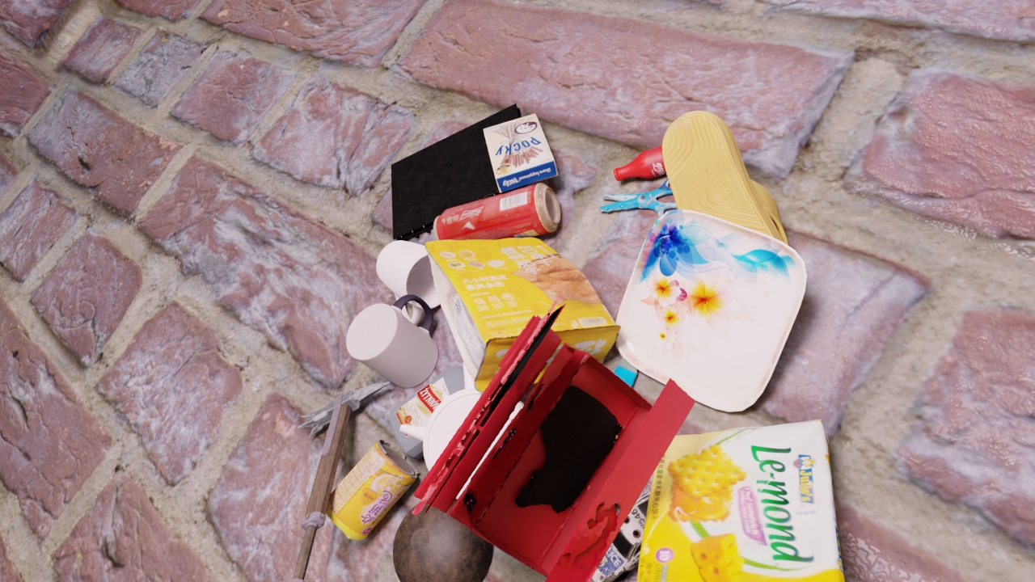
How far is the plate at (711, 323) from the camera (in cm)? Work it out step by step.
Endpoints: (762, 233), (697, 402)
True size ≈ 19.3 cm
Size in the image = √((762 - 697)² + (402 - 233)²) = 181 px
Focal length ≈ 740 px
Depth = focal length × true size / size in the image = 740 × 19.3 / 181 = 78.9 cm
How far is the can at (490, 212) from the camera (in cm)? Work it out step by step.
Endpoints: (436, 238), (559, 202)
True size ≈ 17.4 cm
Size in the image = √((559 - 436)² + (238 - 202)²) = 128 px
Depth = focal length × true size / size in the image = 740 × 17.4 / 128 = 100.6 cm
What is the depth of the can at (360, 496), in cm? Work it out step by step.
Endpoints: (402, 455), (339, 528)
True size ≈ 11.6 cm
Size in the image = √((402 - 339)² + (528 - 455)²) = 96 px
Depth = focal length × true size / size in the image = 740 × 11.6 / 96 = 89.4 cm
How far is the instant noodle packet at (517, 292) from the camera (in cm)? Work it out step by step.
Endpoints: (449, 328), (596, 291)
True size ≈ 17.9 cm
Size in the image = √((596 - 449)² + (328 - 291)²) = 152 px
Depth = focal length × true size / size in the image = 740 × 17.9 / 152 = 87.1 cm
